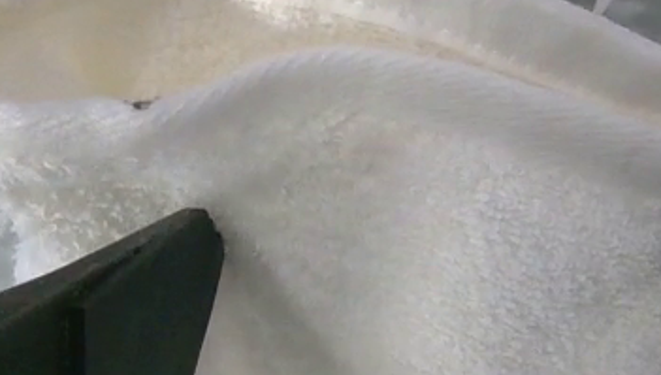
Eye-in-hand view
measured depth of pixel column 225, row 323: 16.1 cm
pixel column 243, row 32 observed depth: 15.0 cm
range pixel column 515, row 315 to pixel column 127, row 81: 8.3 cm
lens-to-pixel column 127, row 81 distance: 16.0 cm
depth at pixel column 596, row 51: 13.1 cm
distance pixel column 262, row 198 to pixel column 225, row 323: 2.7 cm
